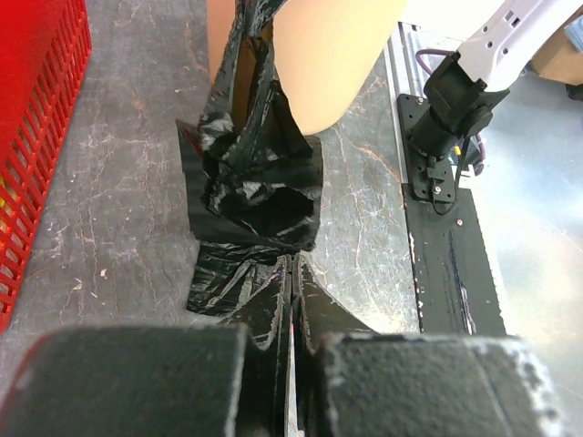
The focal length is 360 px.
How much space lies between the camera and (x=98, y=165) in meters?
0.414

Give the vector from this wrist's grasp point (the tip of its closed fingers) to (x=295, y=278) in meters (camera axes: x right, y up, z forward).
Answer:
(0.002, 0.000, -0.031)

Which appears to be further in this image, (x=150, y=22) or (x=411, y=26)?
(x=411, y=26)

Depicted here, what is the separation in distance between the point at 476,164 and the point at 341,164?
0.756ft

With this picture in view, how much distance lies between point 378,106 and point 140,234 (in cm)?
40.5

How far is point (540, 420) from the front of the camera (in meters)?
0.029

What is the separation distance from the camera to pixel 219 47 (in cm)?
40.6

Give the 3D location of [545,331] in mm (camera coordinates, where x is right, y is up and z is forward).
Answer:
(316, -143, 450)

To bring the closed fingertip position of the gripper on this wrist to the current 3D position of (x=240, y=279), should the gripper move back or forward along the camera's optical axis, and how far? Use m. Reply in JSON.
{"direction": "forward", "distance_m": 0.240}

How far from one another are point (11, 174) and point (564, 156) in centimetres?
78.1

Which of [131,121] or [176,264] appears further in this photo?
[131,121]

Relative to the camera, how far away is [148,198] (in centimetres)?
41.0

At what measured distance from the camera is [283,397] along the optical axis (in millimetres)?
63

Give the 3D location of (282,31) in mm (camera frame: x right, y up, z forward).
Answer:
(-14, 180, 340)

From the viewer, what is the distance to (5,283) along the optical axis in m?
0.302

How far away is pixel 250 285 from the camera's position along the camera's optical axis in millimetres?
390

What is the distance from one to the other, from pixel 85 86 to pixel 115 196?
173mm

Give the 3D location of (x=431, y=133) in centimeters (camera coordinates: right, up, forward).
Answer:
(18.8, 12.1, 49.8)

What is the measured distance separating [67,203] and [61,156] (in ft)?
0.210

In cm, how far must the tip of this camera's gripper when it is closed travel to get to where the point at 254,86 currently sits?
11.1

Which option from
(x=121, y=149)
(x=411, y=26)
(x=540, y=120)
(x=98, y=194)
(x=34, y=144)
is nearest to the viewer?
(x=34, y=144)

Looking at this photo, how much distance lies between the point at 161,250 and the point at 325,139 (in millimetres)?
271

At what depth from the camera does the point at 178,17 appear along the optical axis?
55.7 centimetres

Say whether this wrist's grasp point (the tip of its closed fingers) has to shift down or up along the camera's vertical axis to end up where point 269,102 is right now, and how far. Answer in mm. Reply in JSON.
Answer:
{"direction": "up", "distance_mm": 90}

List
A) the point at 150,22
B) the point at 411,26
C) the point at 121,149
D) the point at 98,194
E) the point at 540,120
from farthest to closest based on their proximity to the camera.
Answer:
the point at 411,26 > the point at 540,120 > the point at 150,22 > the point at 121,149 > the point at 98,194

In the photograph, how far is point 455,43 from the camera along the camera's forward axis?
710 mm

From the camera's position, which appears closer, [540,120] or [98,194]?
[98,194]
